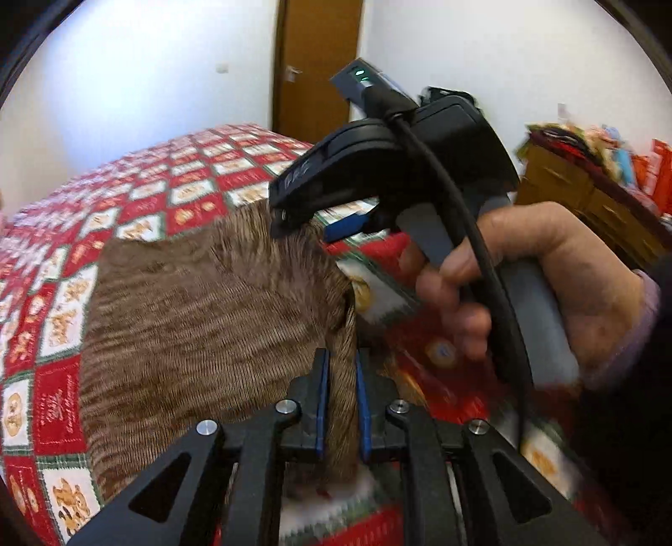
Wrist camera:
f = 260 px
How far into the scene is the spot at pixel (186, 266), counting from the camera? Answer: 0.19 metres
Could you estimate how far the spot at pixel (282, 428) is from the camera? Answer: 0.07 metres
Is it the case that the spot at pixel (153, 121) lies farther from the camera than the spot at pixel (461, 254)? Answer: yes
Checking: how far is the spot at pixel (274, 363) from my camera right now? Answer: 0.13 metres
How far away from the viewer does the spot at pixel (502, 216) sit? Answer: 0.09 metres
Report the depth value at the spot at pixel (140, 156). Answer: 0.71 metres
